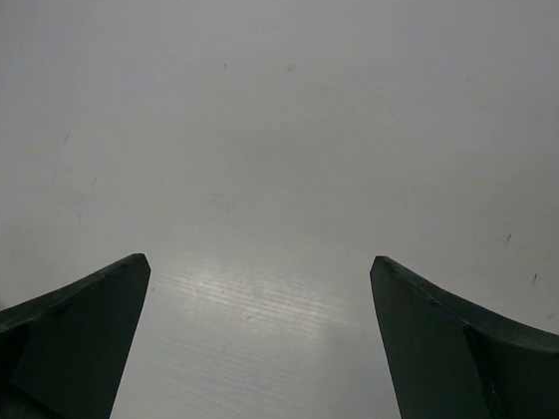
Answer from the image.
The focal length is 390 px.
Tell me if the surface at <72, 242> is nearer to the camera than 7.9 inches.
nope
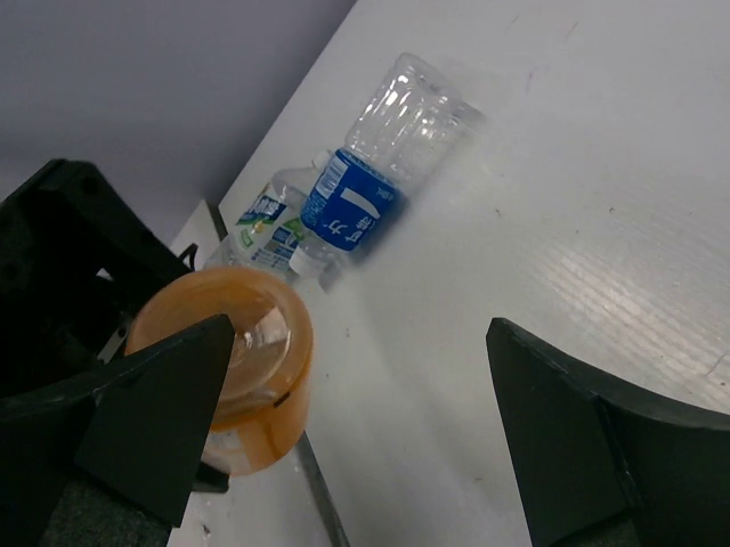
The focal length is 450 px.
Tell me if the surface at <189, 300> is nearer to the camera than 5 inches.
nope
